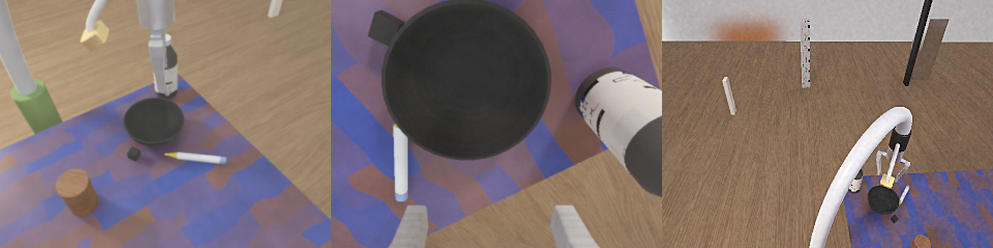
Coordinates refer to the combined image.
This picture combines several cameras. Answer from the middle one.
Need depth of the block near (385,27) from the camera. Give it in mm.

The block near (385,27) sits about 206 mm away.

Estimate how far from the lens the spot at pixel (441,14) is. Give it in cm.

Roughly 19.9 cm.

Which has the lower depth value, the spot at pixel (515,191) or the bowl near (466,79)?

It's the bowl near (466,79).

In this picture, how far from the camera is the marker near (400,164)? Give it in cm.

The marker near (400,164) sits about 27.8 cm away.

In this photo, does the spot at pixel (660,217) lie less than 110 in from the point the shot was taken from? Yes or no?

Yes

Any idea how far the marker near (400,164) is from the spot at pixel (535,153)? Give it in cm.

15.5 cm

